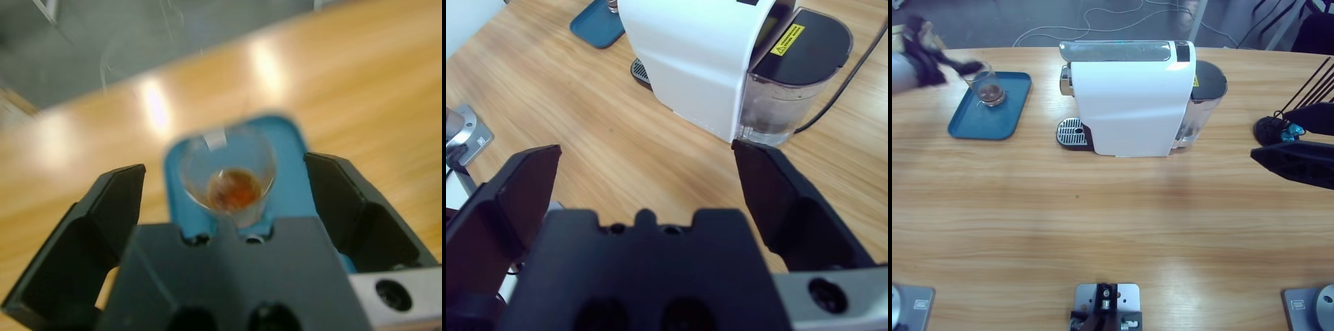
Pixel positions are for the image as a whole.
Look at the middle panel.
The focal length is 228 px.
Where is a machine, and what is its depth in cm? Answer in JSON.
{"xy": [704, 47], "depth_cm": 24.9}
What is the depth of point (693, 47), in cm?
25.8
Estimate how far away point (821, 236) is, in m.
0.067
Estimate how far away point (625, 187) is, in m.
0.403
